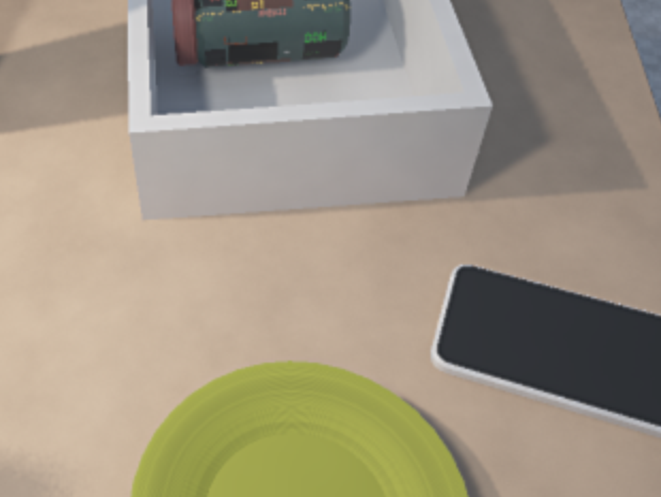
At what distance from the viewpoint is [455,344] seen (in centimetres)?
45.9

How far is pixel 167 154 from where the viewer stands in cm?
46.3

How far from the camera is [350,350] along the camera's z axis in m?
0.460

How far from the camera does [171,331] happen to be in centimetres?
45.7

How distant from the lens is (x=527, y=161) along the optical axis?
1.834 feet

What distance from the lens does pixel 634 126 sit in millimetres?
585
